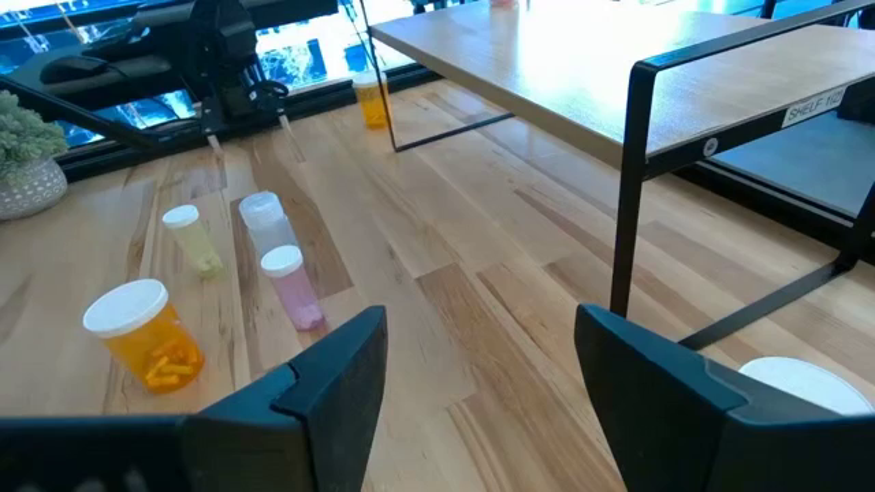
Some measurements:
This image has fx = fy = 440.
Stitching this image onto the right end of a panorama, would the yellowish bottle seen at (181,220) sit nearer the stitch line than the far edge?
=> yes
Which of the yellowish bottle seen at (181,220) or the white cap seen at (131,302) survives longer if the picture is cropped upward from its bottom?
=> the yellowish bottle
